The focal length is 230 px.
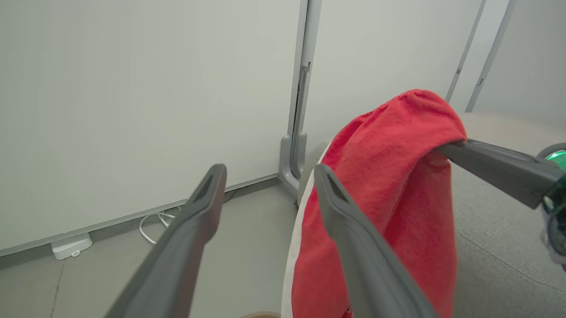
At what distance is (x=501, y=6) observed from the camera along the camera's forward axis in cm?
108.7

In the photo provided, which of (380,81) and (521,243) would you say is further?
(380,81)

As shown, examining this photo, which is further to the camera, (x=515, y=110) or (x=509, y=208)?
(x=515, y=110)

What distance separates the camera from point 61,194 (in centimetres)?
55.4

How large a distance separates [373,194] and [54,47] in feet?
2.110

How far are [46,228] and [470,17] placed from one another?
6.411ft

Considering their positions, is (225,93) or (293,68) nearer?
(225,93)

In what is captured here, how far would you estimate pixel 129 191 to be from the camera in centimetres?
64.6

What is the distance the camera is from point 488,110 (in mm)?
1261

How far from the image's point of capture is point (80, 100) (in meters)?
0.493

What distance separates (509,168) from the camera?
132mm

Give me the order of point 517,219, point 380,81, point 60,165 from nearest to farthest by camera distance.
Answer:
point 517,219 < point 60,165 < point 380,81

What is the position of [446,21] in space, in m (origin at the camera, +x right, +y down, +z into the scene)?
(0.786, -0.660, 1.070)

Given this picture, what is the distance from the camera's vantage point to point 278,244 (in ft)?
2.374

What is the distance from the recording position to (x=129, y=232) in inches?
28.02

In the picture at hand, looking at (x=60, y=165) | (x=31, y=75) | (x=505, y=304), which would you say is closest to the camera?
(x=505, y=304)

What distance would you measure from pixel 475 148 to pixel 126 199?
0.777m

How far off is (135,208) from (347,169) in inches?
28.02

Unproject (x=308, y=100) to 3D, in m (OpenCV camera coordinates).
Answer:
(0.095, -0.217, 0.849)

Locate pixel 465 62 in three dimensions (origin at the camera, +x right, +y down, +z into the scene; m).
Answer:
(1.054, -0.557, 1.293)

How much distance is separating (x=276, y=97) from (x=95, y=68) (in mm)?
487

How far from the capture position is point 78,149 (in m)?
0.533

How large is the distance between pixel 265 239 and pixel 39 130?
0.638 meters
